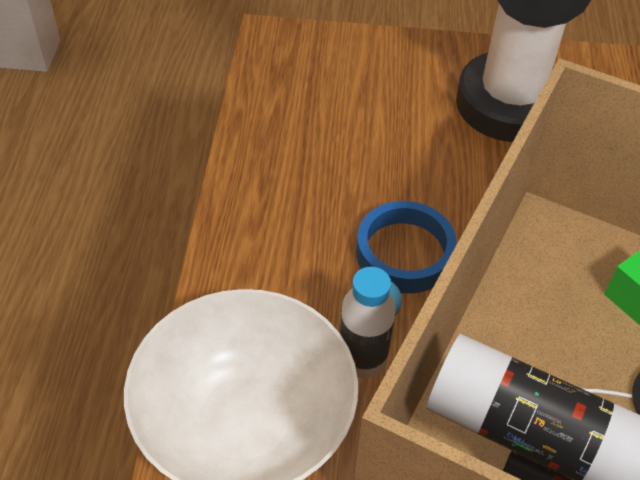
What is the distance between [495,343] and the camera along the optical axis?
810 mm

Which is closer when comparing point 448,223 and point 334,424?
point 334,424

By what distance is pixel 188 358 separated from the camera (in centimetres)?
77.2

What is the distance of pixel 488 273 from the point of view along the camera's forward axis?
0.858m

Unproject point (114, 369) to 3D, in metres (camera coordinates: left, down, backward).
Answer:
(0.365, 0.230, -1.593)

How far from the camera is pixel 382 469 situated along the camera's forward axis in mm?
618

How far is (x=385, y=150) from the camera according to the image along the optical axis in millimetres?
959

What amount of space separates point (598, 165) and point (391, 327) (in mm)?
273

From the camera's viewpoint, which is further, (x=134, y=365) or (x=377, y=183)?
(x=377, y=183)

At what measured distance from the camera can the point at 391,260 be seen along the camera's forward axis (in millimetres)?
868

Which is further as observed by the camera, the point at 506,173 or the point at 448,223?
the point at 448,223

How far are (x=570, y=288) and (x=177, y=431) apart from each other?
15.25 inches

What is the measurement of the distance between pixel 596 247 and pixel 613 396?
164 millimetres

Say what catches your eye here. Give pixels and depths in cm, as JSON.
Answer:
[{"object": "bottle", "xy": [368, 320], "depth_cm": 72.1}]

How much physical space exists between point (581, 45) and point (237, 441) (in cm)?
64.3

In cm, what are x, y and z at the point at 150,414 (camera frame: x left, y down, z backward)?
(13.8, 14.2, -72.9)

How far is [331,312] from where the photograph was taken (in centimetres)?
83.0

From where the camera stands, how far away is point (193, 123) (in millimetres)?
1977
